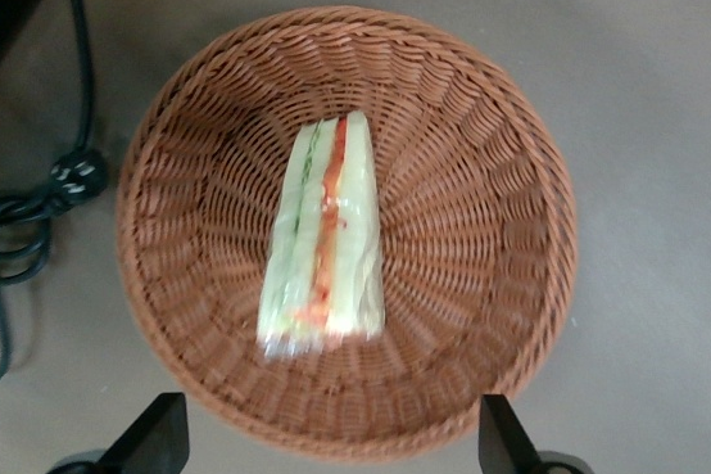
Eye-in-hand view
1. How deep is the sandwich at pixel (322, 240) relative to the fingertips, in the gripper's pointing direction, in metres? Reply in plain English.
The forward distance from the fingertips along the gripper's pointing direction to the sandwich at pixel (322, 240) is 0.108 metres.
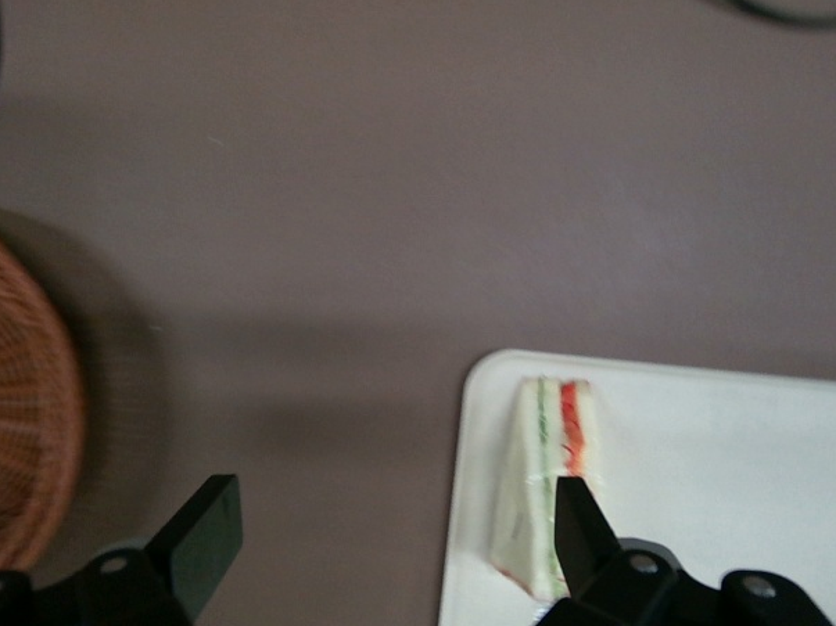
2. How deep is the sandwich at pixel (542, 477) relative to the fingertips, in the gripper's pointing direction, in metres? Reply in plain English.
The forward distance from the fingertips along the gripper's pointing direction to the sandwich at pixel (542, 477) is 0.186 metres.
